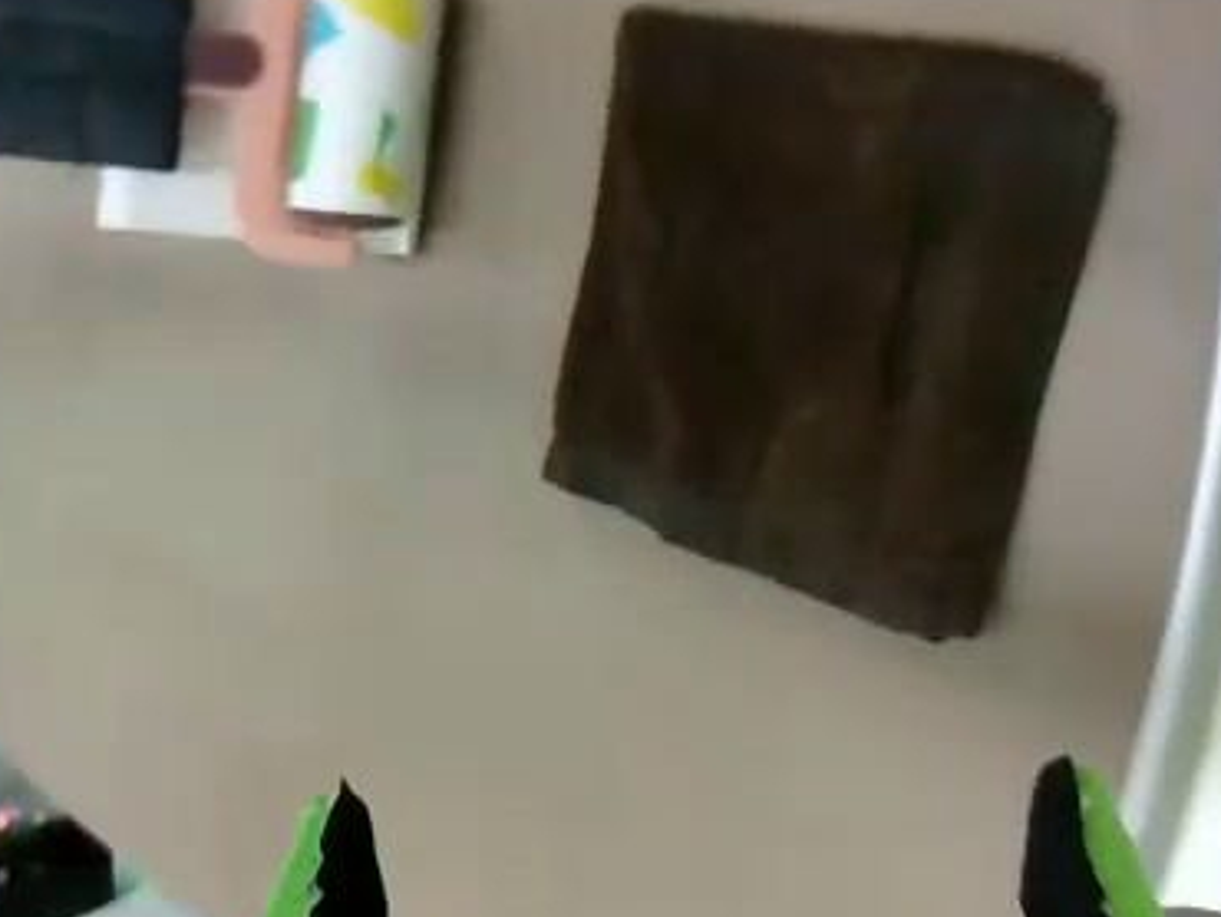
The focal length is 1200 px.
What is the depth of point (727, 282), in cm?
34.9
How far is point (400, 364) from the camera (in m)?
0.453
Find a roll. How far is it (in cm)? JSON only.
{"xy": [371, 14], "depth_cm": 38.9}
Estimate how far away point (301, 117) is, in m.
0.399
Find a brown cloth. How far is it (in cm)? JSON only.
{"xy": [843, 219], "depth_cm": 32.5}
